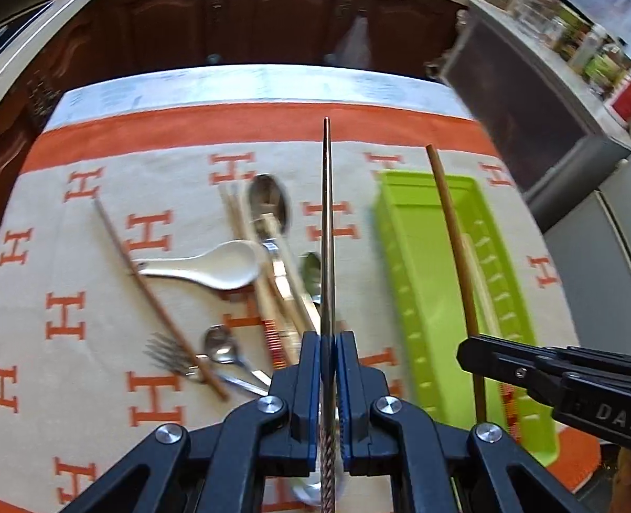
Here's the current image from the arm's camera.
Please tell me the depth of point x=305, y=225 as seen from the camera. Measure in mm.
about 299 millimeters

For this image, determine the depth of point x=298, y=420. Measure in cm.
about 7.3 centimeters

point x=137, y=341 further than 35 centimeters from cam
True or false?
false

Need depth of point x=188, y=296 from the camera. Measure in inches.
about 9.8 inches

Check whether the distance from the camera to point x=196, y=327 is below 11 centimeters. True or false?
false

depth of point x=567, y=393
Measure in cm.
about 8.1 centimeters

